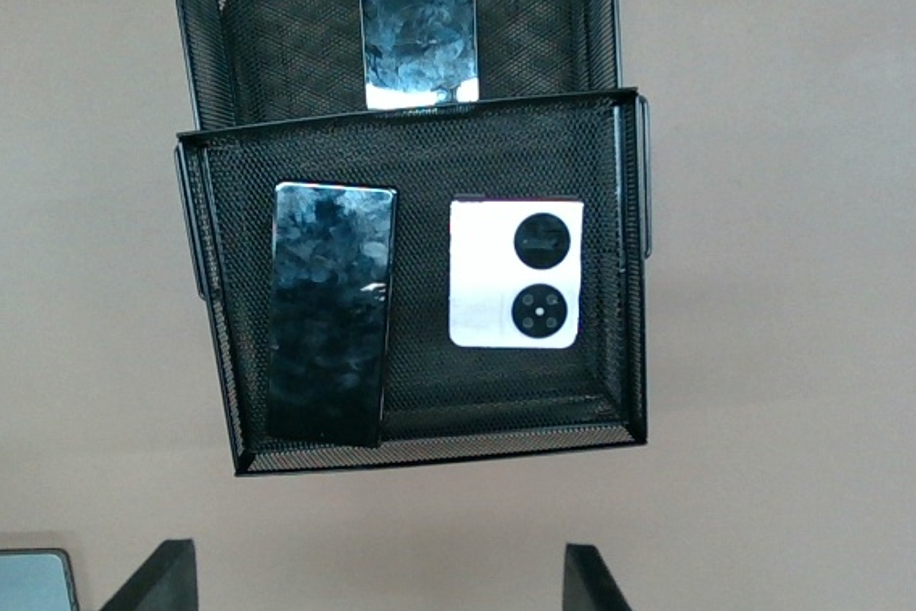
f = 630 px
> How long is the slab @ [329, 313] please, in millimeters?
156 mm
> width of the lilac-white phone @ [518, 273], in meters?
0.074 m
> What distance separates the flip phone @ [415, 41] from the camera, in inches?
15.9 in
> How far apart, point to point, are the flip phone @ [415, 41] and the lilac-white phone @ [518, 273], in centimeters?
17.3 cm
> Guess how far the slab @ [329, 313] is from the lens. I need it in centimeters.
37.0 cm
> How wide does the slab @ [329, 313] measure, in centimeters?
7.0 cm
